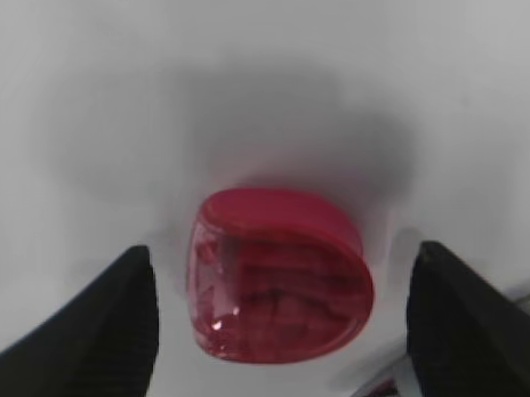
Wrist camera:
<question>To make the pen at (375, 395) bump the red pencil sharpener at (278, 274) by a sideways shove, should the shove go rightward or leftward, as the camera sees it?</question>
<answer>Leftward.</answer>
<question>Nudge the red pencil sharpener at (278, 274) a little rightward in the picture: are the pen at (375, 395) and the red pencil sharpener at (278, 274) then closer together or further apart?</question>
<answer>Closer together.</answer>
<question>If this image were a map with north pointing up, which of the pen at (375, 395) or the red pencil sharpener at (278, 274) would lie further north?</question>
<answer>The red pencil sharpener.</answer>
